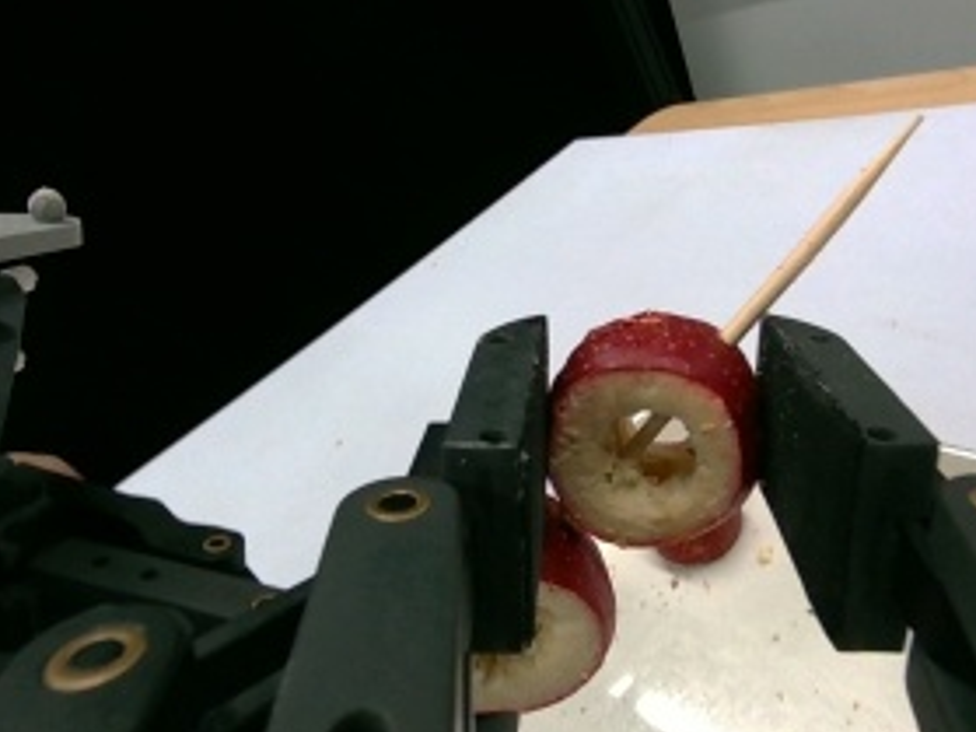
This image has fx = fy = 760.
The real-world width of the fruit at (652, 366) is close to 2.2 cm.
